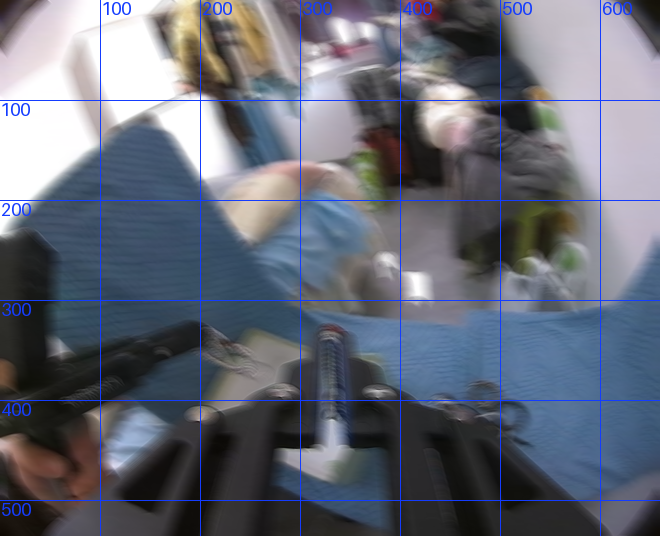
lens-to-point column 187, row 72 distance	104.6 cm.
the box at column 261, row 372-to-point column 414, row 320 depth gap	50.8 cm.
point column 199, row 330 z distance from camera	16.2 cm.
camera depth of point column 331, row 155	230.1 cm.
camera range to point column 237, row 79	102.6 cm.
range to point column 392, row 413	6.7 cm.
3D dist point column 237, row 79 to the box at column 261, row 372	134.2 cm.
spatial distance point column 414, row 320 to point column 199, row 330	92.0 cm.
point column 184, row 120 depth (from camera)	177.9 cm.
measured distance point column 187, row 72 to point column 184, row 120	87.0 cm.
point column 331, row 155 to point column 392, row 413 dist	248.8 cm.
